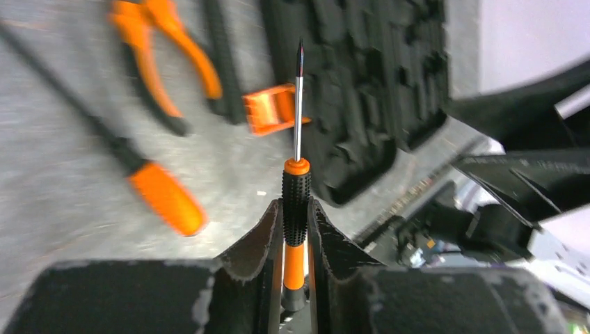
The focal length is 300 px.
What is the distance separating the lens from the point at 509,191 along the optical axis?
0.752 feet

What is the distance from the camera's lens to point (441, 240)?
510mm

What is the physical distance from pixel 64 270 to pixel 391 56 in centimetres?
38.7

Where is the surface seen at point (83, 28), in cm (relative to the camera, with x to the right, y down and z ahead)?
(-13.6, -8.8, 18.8)

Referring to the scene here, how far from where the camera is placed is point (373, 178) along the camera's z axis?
14.63 inches

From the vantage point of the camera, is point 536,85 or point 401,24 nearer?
point 536,85

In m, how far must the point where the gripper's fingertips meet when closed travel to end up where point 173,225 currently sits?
0.122

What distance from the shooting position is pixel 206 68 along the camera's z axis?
22.6 cm

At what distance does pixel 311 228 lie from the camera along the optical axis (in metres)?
0.104

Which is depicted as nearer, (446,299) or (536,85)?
(446,299)

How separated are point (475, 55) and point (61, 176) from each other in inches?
26.80

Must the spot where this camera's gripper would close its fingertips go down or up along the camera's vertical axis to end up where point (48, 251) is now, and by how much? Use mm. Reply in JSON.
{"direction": "down", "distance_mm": 35}

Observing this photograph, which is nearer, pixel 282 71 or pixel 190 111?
pixel 190 111

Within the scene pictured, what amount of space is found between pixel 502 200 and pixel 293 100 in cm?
18.8

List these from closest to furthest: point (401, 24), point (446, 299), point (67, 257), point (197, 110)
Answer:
point (446, 299)
point (67, 257)
point (197, 110)
point (401, 24)

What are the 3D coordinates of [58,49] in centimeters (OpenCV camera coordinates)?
(-14.7, -7.3, 18.1)

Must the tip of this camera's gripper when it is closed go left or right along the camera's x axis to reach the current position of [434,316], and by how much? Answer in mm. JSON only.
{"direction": "right", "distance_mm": 16}

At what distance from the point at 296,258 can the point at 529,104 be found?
0.773 feet

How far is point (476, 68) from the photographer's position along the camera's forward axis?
601mm

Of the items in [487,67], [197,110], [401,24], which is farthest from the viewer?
[487,67]

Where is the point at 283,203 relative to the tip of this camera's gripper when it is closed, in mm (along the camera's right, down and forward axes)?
(-5, -3, -15)

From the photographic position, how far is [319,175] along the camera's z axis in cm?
30.7

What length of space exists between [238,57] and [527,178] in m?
0.245

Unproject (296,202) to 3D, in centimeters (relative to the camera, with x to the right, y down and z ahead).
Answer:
(-0.1, 1.5, 13.6)

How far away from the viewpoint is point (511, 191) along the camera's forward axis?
9.00 inches

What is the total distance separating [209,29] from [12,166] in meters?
0.155

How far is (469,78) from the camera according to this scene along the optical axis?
587 millimetres
